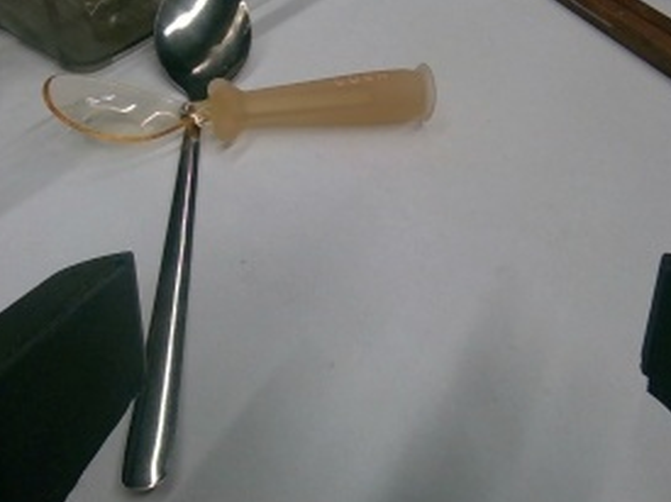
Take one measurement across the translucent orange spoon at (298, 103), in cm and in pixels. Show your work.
True size ≈ 13.6 cm
Opposite edges: (52, 110), (433, 100)
Size in the image = sqrt((433 - 52)^2 + (110 - 100)^2) = 381 px
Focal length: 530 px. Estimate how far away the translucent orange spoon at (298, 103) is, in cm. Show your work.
Depth = focal length * true size / size in the image = 530 * 13.6 / 381 = 18.9 cm
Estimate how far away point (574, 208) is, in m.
0.185
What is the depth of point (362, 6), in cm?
25.6
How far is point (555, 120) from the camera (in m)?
0.217
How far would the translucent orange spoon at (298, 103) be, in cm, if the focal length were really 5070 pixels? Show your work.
Depth = focal length * true size / size in the image = 5070 * 13.6 / 381 = 181.0 cm
